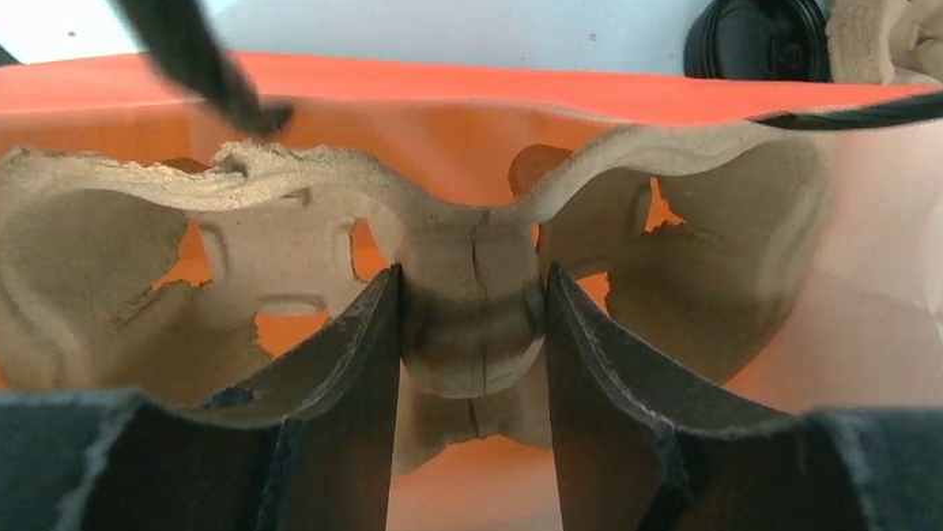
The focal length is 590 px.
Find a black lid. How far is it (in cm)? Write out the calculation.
Position in the image: (754, 40)
Edge pixels: (693, 27), (825, 27)
Size in the image = 825 - 693 = 132 px
Actual size ~ 8.7 cm
Depth = focal length * actual size / size in the image = 590 * 8.7 / 132 = 38.9 cm
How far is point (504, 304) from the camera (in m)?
0.132
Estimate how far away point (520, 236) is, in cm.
13.0
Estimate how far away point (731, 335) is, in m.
0.181
